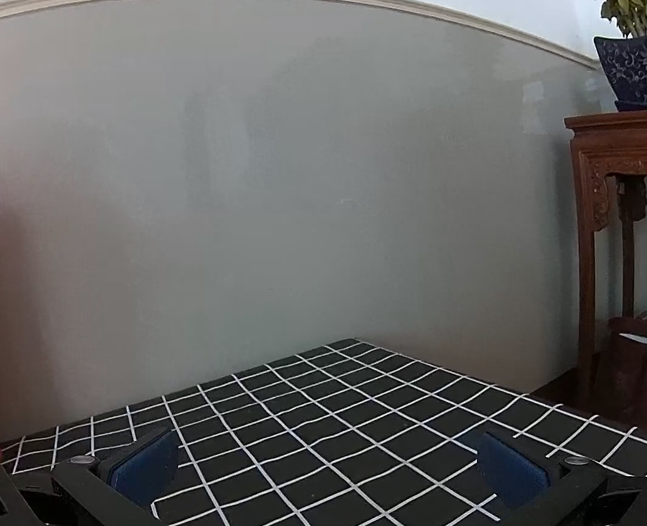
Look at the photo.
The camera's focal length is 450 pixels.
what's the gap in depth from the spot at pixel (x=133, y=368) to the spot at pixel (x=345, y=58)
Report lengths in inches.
about 5.4in

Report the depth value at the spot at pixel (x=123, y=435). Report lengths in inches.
about 16.3in

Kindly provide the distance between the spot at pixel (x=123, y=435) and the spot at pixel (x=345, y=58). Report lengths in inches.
about 23.5in

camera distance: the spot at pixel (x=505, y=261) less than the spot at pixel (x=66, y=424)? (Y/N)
N

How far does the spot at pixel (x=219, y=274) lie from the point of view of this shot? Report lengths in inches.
about 22.5in

